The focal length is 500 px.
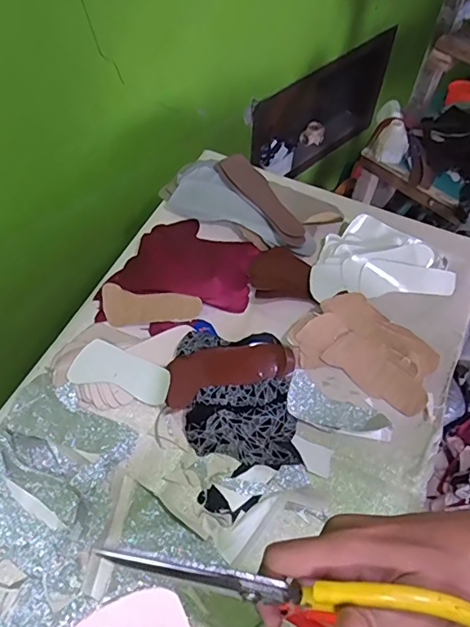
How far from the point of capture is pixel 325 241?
92.1cm

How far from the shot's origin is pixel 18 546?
2.077 feet

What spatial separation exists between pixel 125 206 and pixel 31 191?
9.55 inches

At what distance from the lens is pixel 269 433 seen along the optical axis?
2.380 feet

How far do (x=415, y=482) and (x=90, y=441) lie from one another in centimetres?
46.9

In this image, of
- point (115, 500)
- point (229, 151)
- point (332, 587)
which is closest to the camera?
point (332, 587)

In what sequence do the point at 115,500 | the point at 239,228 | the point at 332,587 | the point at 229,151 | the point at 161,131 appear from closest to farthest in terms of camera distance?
1. the point at 332,587
2. the point at 115,500
3. the point at 239,228
4. the point at 161,131
5. the point at 229,151

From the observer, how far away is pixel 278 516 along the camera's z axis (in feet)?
2.173

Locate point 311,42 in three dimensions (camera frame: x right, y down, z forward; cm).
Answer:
(20.0, -71.2, 130.2)

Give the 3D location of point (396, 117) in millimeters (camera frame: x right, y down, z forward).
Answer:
(373, -454, 1146)

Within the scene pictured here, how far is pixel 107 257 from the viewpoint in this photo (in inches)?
54.88

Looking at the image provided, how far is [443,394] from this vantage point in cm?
76.3

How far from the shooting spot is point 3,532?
0.641 m

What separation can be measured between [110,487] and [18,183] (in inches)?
28.62

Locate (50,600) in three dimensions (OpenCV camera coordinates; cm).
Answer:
(-22.6, 35.1, 60.7)

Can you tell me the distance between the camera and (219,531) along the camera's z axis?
65.8 centimetres

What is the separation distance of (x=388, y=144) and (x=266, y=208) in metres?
0.454

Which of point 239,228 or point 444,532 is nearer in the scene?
point 444,532

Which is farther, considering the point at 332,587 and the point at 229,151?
the point at 229,151

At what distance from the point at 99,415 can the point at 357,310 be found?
0.436m

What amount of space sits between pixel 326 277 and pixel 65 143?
631mm

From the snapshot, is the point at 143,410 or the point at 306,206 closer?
the point at 143,410

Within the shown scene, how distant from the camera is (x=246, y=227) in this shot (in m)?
0.917
